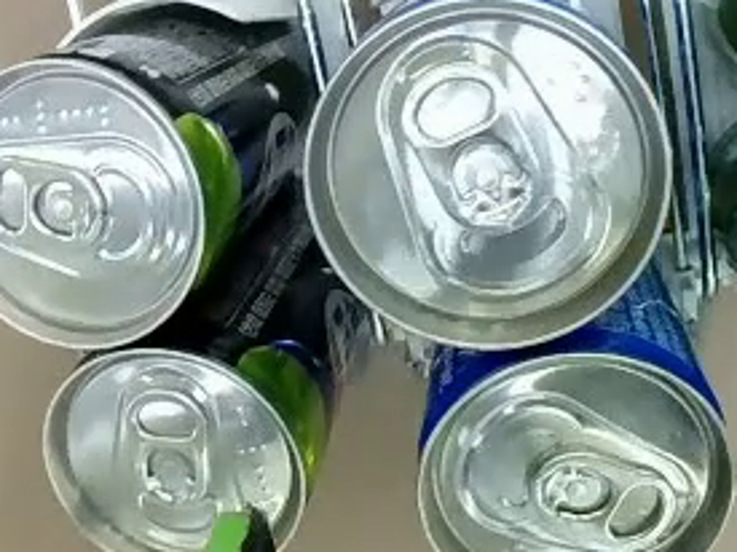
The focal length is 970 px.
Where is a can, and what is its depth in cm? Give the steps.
Position in the image: (489, 151)
Opposite edges: (381, 18), (589, 318)
Size in the image = √((589 − 381)² + (318 − 18)²) = 365 px
Real size ≈ 5.2 cm
Depth = focal length × real size / size in the image = 970 × 5.2 / 365 = 13.8 cm
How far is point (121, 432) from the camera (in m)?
0.171
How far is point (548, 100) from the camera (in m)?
0.131
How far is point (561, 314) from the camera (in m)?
0.140
